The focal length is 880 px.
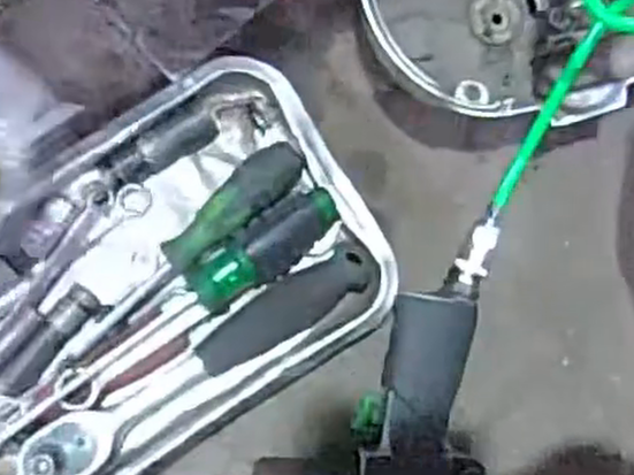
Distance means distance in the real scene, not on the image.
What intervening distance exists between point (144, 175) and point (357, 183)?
0.14 meters

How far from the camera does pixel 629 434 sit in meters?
0.62

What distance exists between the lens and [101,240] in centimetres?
58.2

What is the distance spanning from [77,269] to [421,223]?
231mm

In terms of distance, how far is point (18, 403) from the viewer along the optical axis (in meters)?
0.57

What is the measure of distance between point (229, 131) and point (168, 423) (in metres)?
0.19

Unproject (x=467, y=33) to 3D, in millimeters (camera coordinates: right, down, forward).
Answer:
(106, -143, 605)

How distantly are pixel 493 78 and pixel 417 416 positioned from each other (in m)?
0.23

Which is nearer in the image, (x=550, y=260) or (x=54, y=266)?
(x=54, y=266)

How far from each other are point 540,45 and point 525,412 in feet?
0.86

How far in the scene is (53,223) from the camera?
1.859ft

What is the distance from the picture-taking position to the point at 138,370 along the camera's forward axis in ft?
1.88

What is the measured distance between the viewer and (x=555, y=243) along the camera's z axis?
633 millimetres

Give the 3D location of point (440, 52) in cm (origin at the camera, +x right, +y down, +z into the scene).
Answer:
(8.5, -12.7, 59.3)

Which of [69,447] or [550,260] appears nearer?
[69,447]

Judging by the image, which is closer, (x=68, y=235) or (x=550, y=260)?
(x=68, y=235)

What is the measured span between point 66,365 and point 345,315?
0.18 metres

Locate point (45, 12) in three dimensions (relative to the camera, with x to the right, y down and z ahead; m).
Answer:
(-0.179, -0.150, 0.587)

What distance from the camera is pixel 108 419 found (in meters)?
0.57

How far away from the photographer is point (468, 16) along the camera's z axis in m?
0.61

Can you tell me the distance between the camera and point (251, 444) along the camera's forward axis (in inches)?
23.47
